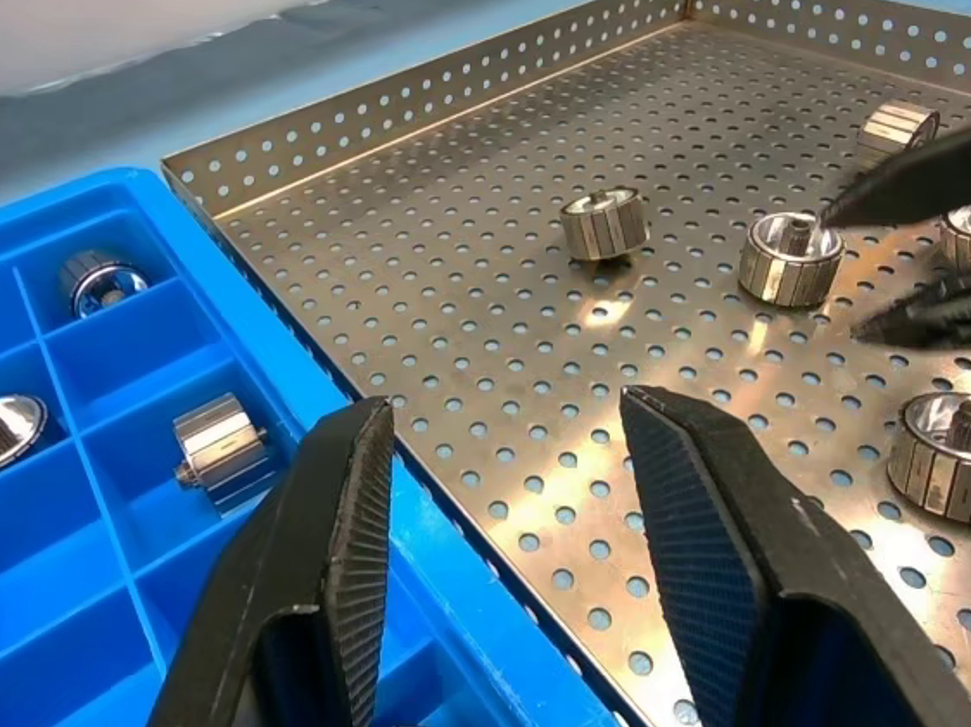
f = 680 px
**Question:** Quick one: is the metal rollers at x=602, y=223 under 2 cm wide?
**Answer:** No.

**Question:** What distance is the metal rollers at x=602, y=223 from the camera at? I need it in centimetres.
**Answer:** 30.1

